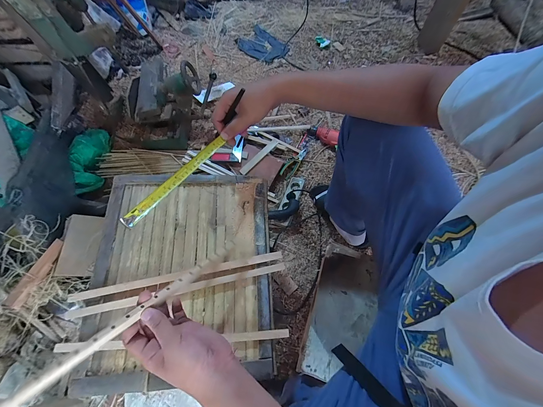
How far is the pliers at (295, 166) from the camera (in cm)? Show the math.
Opposite edges: (307, 150), (284, 178)
Physical size parallel to the image plane ≈ 15.1 cm
Apparent size = √((307 − 284)² + (178 − 150)²) = 36 px
Focal length ≈ 230 px
Distance = focal length × physical size ÷ apparent size = 230 × 15.1 ÷ 36 = 96.5 cm
